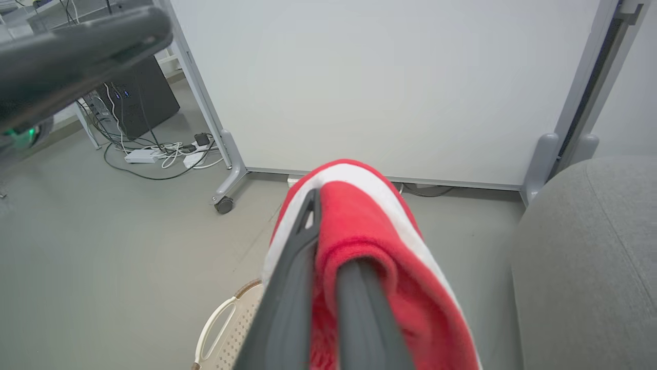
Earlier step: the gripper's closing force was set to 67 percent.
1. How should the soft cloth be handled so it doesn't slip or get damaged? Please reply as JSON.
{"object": "cloth", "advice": "Pinch a thick fold firmly, lift it slowly, and keep it from snagging on nearby things."}
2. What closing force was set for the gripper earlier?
The closing force was set to 67 percent.
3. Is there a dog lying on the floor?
No, there's no dog.
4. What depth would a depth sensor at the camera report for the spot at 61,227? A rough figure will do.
101 cm
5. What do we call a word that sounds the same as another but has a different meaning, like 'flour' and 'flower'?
Such a word is called a homophone.
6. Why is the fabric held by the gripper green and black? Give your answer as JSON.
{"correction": "The fabric isn't green and black; it is red and white."}
